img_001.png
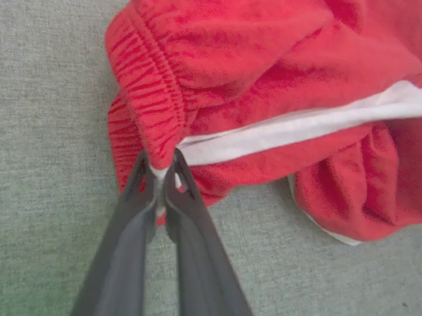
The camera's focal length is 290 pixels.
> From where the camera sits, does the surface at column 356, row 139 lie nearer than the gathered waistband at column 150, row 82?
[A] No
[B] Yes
A
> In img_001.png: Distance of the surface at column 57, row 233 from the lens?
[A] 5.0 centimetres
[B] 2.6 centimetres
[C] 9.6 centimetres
C
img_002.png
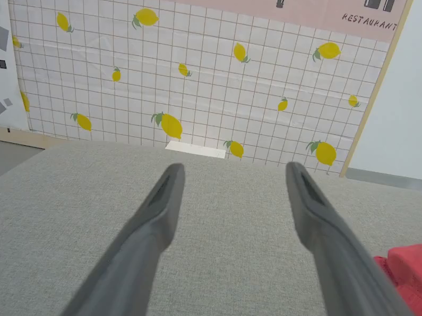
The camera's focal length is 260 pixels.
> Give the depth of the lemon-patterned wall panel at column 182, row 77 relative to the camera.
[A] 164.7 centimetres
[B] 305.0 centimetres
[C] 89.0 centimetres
C
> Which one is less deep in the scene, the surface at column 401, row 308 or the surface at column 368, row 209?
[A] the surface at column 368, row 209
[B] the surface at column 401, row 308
B
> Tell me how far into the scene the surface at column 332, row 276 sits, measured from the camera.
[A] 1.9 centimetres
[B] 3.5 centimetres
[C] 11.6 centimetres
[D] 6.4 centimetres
D
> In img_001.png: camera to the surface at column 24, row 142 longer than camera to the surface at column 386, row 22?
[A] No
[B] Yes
A
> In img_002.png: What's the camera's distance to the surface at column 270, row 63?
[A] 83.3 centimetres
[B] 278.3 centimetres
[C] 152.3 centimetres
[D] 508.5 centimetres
A
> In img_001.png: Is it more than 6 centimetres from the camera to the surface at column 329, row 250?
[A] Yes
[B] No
A
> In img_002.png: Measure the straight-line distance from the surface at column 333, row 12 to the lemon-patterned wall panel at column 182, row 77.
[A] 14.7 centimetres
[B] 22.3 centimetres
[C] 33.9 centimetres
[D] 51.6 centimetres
D
